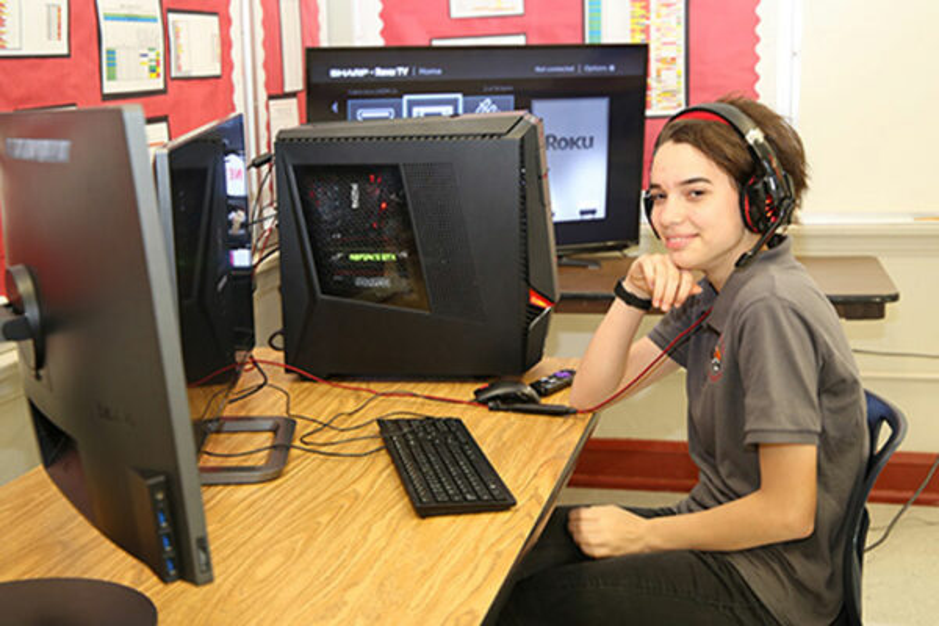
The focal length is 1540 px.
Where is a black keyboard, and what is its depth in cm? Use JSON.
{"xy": [443, 467], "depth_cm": 234.7}
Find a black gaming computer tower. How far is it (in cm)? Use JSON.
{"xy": [417, 248], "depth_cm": 274.5}
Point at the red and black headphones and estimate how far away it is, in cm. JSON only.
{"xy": [762, 183], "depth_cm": 234.6}
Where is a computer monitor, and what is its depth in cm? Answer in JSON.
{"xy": [213, 282], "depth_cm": 237.1}
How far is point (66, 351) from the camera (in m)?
1.822
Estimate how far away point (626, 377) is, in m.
2.731
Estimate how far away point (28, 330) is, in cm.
184.8
